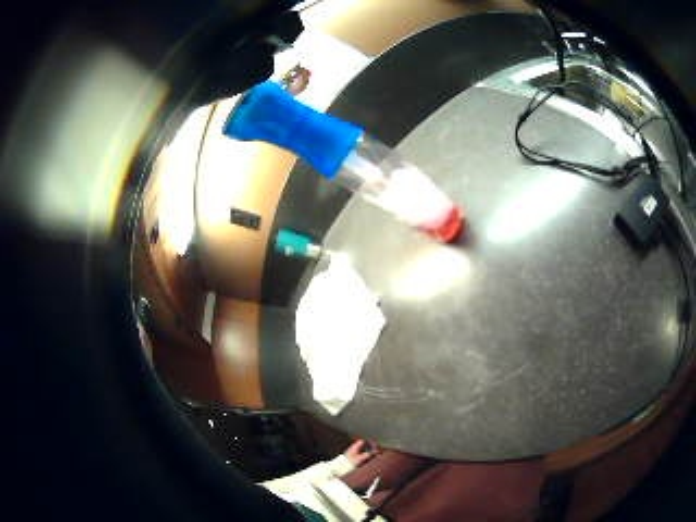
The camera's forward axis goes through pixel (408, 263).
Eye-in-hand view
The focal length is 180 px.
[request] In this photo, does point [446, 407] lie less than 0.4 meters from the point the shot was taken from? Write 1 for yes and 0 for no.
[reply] 1
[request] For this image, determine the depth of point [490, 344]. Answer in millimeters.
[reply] 157
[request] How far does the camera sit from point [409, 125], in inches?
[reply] 13.6
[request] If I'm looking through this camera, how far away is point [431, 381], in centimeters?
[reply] 18.7
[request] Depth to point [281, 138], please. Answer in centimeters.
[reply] 9.0
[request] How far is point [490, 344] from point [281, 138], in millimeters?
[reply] 262
